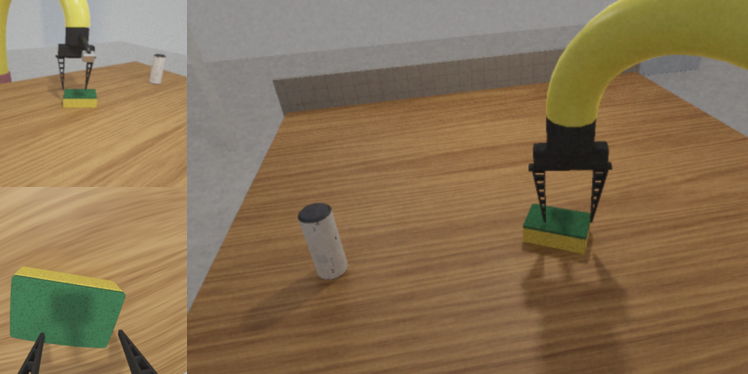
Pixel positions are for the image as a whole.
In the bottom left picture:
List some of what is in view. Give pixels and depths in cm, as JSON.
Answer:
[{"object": "sponge", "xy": [63, 308], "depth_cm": 15.1}]

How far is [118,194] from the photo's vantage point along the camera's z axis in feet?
0.537

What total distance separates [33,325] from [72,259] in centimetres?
8.5

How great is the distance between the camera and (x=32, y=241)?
16.2 cm

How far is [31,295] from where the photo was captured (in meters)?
0.140

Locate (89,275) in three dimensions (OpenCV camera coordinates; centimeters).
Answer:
(-0.5, -0.6, 18.8)

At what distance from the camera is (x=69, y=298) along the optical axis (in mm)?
149

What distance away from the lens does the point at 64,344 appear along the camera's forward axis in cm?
16.6

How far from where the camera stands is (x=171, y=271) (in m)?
0.212

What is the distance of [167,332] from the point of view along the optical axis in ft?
0.827

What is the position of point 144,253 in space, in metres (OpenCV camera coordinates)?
(0.066, -0.034, 0.194)

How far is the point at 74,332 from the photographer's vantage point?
0.535 ft
